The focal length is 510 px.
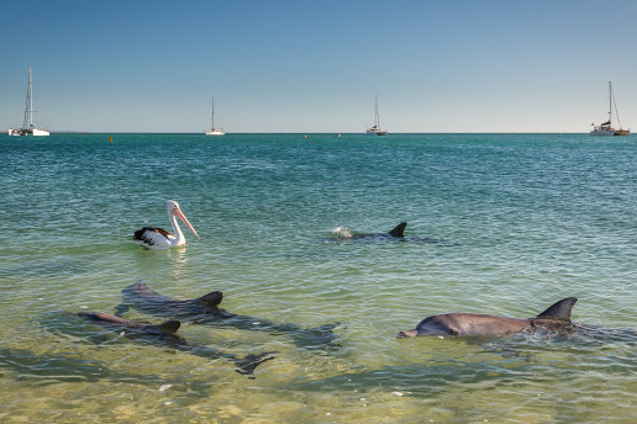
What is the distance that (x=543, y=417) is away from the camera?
5371mm

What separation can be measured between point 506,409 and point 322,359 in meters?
2.45

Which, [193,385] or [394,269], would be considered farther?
[394,269]

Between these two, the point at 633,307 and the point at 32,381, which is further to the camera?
the point at 633,307

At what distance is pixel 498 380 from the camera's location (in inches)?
246

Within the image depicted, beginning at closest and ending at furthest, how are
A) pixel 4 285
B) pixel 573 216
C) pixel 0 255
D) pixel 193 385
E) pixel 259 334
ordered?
pixel 193 385
pixel 259 334
pixel 4 285
pixel 0 255
pixel 573 216

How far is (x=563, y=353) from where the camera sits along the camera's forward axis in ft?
23.1

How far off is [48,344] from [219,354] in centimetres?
255

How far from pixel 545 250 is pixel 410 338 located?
26.7ft

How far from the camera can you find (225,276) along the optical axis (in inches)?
455

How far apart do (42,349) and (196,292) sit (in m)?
3.48

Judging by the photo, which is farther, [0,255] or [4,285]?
[0,255]

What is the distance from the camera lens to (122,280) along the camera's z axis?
11.2 meters

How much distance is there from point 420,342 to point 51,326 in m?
5.80

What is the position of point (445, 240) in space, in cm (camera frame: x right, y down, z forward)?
(388, 89, 1548)

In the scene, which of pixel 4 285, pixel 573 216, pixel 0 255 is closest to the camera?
pixel 4 285

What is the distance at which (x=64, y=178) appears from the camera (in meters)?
34.3

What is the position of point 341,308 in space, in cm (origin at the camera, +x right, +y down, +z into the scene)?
(42, 176, 916)

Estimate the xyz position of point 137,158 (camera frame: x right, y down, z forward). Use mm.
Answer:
(-21333, -6329, 59834)

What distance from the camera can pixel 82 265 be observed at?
1234 centimetres

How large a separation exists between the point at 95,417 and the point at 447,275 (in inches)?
321

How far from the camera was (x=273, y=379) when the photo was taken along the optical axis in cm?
628

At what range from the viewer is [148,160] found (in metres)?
55.3
